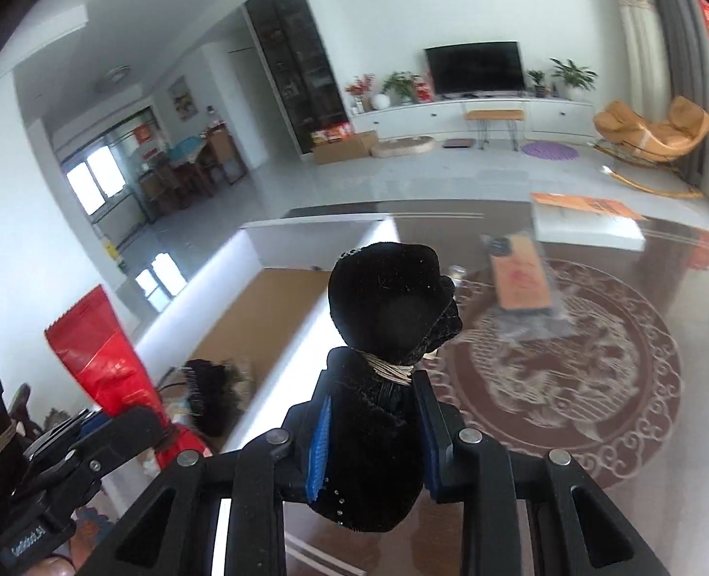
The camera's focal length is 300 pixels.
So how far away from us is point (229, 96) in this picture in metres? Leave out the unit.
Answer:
3.44
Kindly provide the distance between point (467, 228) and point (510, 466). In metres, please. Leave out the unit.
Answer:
0.48
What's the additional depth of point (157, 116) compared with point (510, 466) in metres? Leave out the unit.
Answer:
3.84
